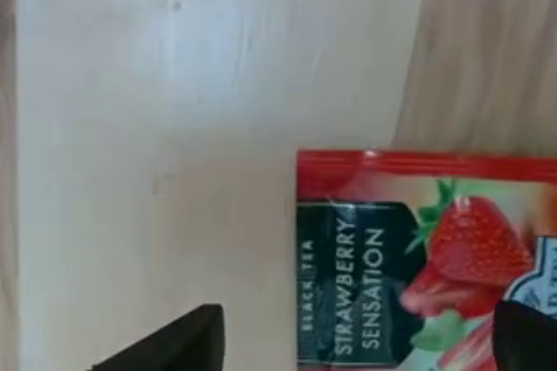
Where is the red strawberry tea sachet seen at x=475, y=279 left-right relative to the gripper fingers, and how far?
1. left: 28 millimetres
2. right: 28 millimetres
2. right: 28 millimetres
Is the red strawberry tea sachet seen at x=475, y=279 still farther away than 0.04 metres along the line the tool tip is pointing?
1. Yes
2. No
2. No
